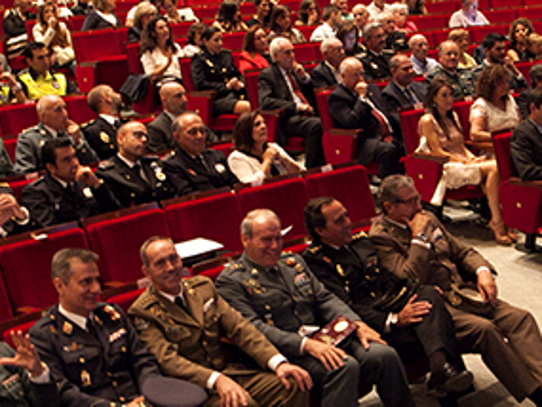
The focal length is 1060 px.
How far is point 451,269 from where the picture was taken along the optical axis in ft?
13.5

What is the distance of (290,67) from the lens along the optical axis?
7.04 meters

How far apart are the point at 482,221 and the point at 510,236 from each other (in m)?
0.39

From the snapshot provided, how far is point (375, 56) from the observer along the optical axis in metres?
7.72

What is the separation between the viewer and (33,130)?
5.33 metres

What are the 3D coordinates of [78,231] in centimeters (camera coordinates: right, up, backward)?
(-74, -11, -411)

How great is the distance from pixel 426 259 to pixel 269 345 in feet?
2.67

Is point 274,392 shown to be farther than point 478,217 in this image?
No

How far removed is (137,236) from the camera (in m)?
4.26

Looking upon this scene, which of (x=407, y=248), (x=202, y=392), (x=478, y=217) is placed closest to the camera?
(x=202, y=392)

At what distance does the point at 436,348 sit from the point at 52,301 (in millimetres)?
1444

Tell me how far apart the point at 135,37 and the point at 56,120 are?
2.90m

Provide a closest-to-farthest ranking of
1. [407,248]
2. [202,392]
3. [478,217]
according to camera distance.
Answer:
[202,392]
[407,248]
[478,217]

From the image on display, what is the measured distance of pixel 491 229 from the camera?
6.35 metres

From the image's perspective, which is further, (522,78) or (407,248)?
(522,78)

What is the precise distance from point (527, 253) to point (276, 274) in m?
2.61

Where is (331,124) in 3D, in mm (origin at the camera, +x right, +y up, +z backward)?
(382, 495, -6658)

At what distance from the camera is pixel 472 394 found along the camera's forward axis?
423 centimetres

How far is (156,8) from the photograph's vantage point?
8.40 m

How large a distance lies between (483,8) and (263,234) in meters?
8.08

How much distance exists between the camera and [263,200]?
4.74m

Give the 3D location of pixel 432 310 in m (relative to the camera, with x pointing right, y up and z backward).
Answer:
(0.58, -0.38, -3.77)

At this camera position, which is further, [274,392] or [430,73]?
[430,73]
